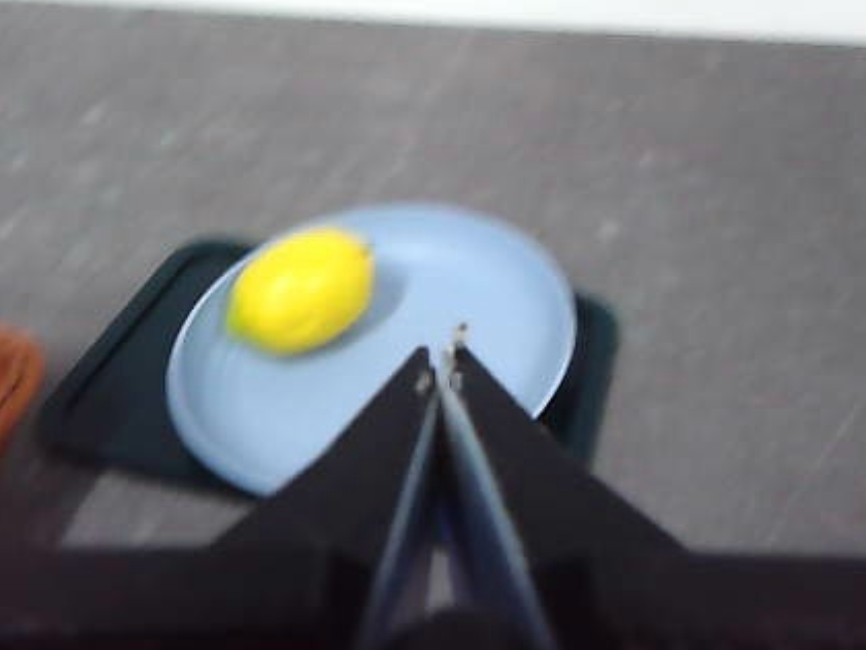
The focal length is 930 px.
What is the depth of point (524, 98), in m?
0.703
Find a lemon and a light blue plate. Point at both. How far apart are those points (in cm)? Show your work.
Lemon: pixel (304, 291), depth ~ 45.6 cm
Light blue plate: pixel (256, 415), depth ~ 45.1 cm
Difference across the image ~ 6.3 cm
Depth difference = 45.6 - 45.1 = 0.5 cm
Straight-line distance = sqrt(difference across the image**2 + depth difference**2) = sqrt(6.3**2 + 0.5**2) = 6.3 cm
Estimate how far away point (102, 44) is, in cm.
82.2
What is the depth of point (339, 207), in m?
0.604
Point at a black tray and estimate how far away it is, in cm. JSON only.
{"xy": [106, 415], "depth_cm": 46.3}
